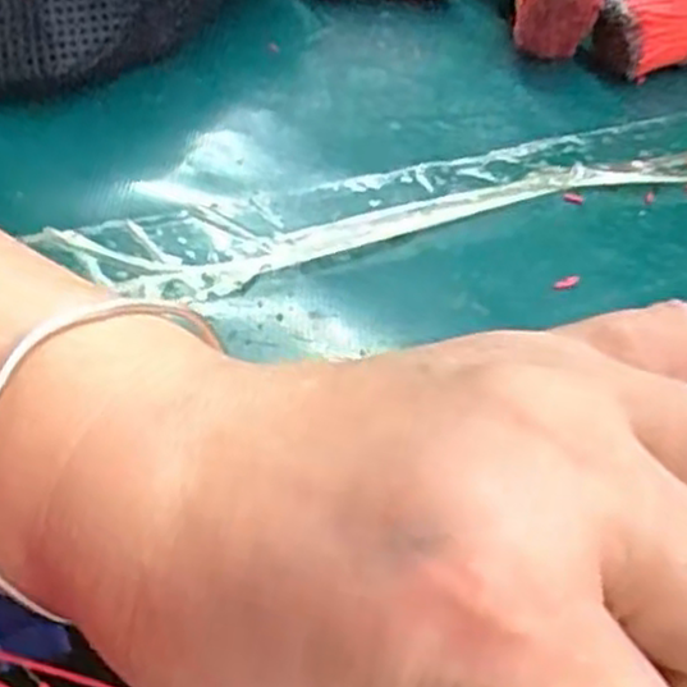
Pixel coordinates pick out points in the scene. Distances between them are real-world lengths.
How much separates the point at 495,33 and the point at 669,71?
0.083 metres

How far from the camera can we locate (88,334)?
18.4 cm

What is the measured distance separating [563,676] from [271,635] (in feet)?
0.139

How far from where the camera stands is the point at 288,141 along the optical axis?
376 mm

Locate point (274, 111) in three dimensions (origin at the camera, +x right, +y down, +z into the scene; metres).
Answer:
(-0.028, -0.093, 0.388)

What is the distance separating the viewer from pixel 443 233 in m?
0.330

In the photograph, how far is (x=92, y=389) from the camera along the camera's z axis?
0.176 metres

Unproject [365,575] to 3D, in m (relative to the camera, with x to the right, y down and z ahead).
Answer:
(0.003, 0.033, 0.127)

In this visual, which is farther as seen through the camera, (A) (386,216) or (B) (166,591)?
(A) (386,216)

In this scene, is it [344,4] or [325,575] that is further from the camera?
[344,4]

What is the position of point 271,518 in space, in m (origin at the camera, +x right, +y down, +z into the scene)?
(-0.011, 0.027, 0.140)

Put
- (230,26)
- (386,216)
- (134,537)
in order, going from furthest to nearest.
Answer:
(230,26) → (386,216) → (134,537)

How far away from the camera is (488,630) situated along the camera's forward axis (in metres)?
0.122

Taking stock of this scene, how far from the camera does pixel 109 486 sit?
0.163 metres

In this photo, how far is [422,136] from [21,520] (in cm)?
26.0

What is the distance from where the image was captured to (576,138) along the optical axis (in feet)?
1.275

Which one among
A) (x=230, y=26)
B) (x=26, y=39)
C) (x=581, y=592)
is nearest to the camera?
(x=581, y=592)

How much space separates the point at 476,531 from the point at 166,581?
54mm

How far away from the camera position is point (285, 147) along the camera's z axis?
14.66 inches

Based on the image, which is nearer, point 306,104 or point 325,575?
point 325,575

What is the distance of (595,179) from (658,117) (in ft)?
0.236

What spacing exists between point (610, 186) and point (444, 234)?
0.074 meters

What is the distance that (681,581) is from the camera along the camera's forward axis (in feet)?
0.435
